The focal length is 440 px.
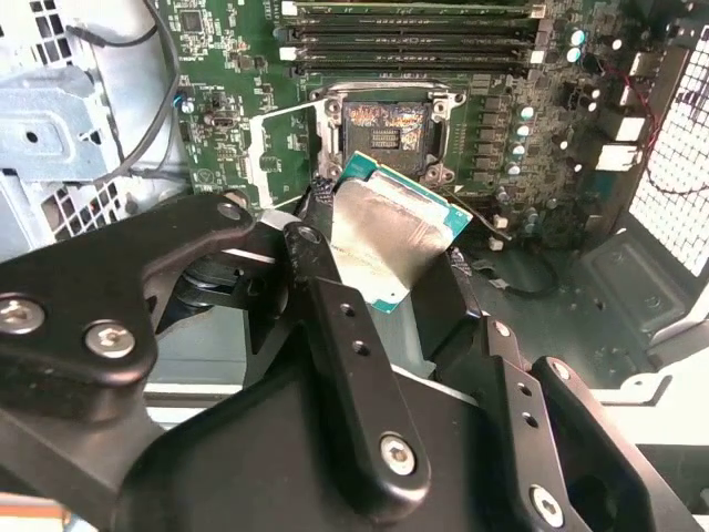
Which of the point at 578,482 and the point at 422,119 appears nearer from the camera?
the point at 578,482

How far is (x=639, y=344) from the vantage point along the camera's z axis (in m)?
0.24

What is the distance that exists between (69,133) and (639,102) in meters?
0.33

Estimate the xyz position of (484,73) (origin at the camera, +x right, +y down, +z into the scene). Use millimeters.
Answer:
(84, -122, 279)

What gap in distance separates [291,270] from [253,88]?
228 millimetres

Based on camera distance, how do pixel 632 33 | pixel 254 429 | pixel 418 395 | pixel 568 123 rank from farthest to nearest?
pixel 568 123 → pixel 632 33 → pixel 418 395 → pixel 254 429

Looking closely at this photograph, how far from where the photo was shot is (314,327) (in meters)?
0.08

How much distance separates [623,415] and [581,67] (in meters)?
0.21

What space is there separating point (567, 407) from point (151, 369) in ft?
0.29

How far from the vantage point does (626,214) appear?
0.30 meters

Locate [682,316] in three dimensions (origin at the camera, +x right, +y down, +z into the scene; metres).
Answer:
(0.170, 0.027, 0.223)

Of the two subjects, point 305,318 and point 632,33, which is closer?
point 305,318

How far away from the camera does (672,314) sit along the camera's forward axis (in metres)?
0.23

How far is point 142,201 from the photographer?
0.36 metres

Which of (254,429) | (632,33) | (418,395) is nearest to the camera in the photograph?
(254,429)

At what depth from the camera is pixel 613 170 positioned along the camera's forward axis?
285 millimetres

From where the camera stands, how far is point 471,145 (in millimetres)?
307

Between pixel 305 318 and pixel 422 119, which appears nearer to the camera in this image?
pixel 305 318

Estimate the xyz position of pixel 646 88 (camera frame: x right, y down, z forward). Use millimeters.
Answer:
(181, -108, 267)

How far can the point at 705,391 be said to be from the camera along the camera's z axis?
23.4 cm

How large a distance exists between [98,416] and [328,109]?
10.19 inches

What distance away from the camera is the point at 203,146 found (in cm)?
31.2

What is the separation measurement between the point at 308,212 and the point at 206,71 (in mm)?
204
